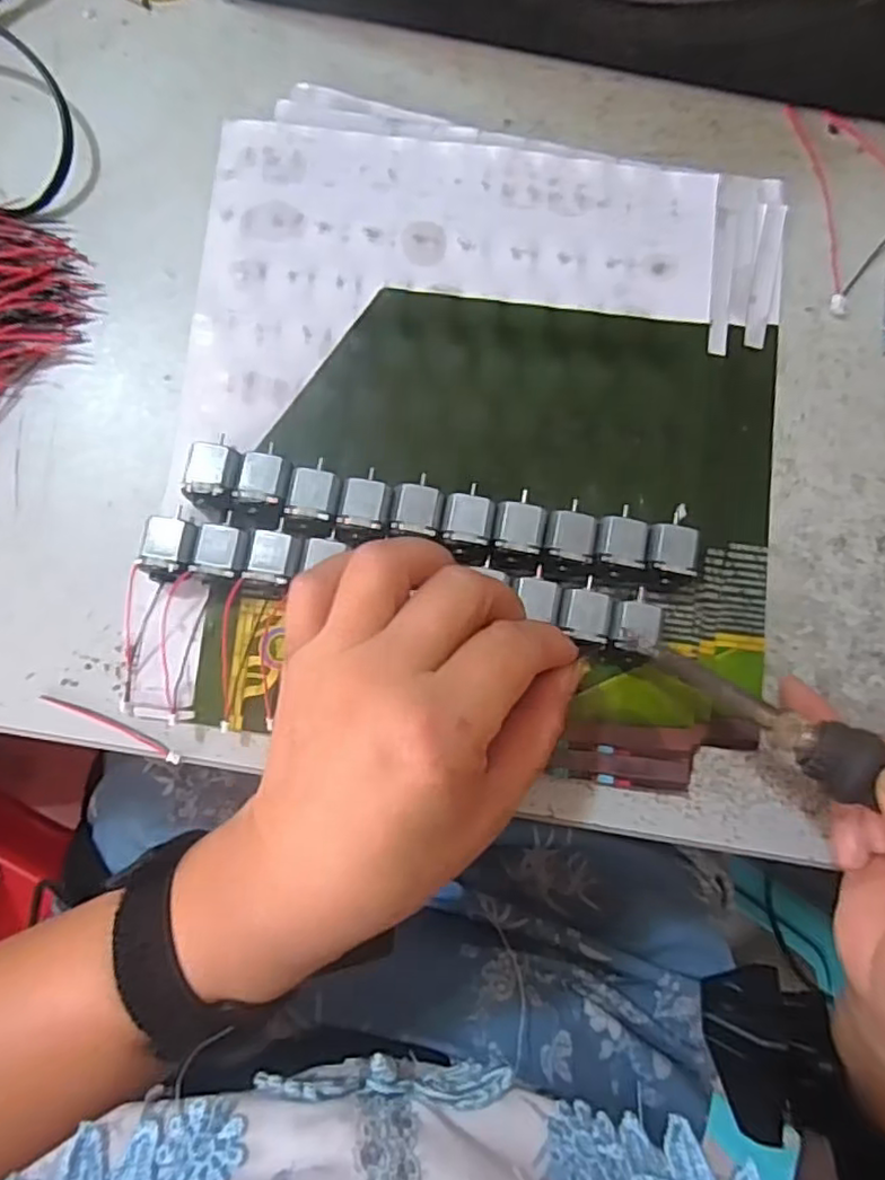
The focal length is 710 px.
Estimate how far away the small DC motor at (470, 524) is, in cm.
27.1
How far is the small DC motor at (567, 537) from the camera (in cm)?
27.3
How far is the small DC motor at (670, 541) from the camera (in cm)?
27.6
